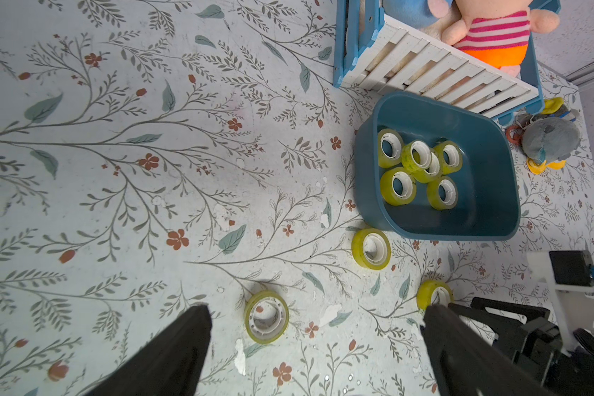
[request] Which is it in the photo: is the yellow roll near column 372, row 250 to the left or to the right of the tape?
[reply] Right
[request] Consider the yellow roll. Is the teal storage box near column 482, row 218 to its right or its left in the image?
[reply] Right
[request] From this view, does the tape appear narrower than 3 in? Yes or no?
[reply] Yes
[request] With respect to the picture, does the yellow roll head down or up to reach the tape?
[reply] Down
